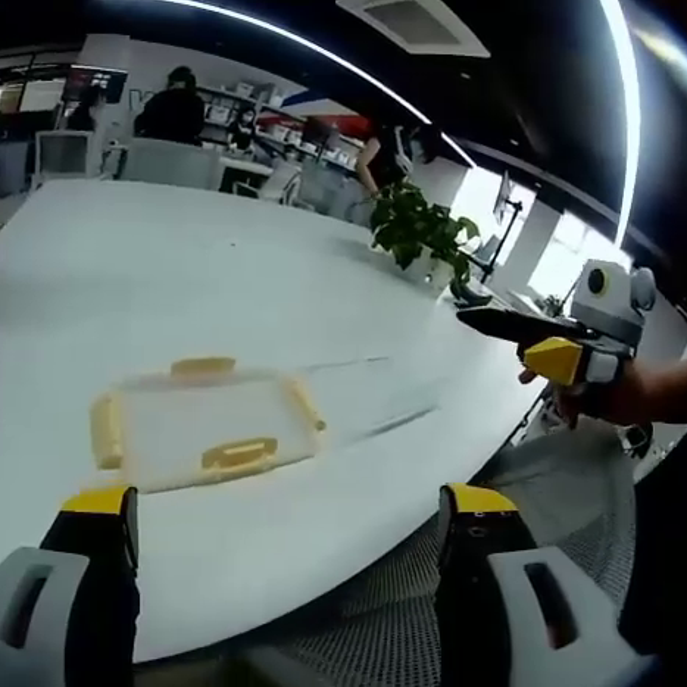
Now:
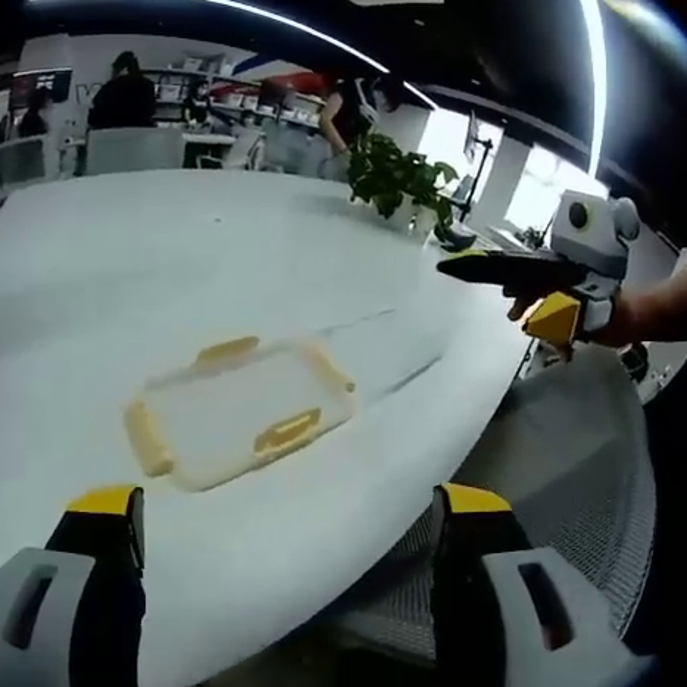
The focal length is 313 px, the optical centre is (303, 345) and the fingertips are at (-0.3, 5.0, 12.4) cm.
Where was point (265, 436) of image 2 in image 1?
[213, 454]
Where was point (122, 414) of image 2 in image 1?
[90, 405]
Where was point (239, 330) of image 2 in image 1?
[218, 350]
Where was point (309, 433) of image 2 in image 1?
[263, 461]
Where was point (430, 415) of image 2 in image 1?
[408, 464]
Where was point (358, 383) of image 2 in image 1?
[329, 423]
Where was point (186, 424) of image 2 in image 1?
[145, 428]
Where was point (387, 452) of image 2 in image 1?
[347, 495]
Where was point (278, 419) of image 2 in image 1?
[230, 441]
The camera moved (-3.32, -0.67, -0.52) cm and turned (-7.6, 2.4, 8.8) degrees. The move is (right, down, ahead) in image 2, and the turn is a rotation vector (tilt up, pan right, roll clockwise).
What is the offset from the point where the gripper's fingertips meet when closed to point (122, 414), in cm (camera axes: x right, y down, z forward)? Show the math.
In image 1: (90, 405)
Lens distortion: too large to triangulate
Depth by eye ≈ 21.8 cm
Right of the camera ≈ -14.6 cm
Down from the camera ≈ 5.6 cm
Offset = (right, down, depth) - fingertips = (-14.6, 5.6, 21.8) - (-0.3, 5.0, 12.4) = (-14.3, 0.6, 9.4) cm
Between the fingers? no
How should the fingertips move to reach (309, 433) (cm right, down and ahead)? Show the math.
In image 1: (263, 461)
Lens distortion: small
With the camera's turn undone = (263, 461) rotated by (7.6, -2.4, -8.8) degrees = (266, 422)
Parallax in x = 266 - 309 = -43 px
Pixels from centre = 266 - 303 = -37 px
Depth = (focal length · move right - pixels from centre · move ahead) / parallax = (313 · (-3.32) - (-37) · (-0.52)) / (-43) = (-1039.16 - 19.24) / (-43) = -1058.4 / (-43) = 24.6 cm
Right of the camera ≈ 0.5 cm
Down from the camera ≈ 7.1 cm
Offset = (right, down, depth) - fingertips = (0.5, 7.1, 24.6) - (-0.3, 5.0, 12.4) = (0.8, 2.1, 12.2) cm
Between the fingers? no
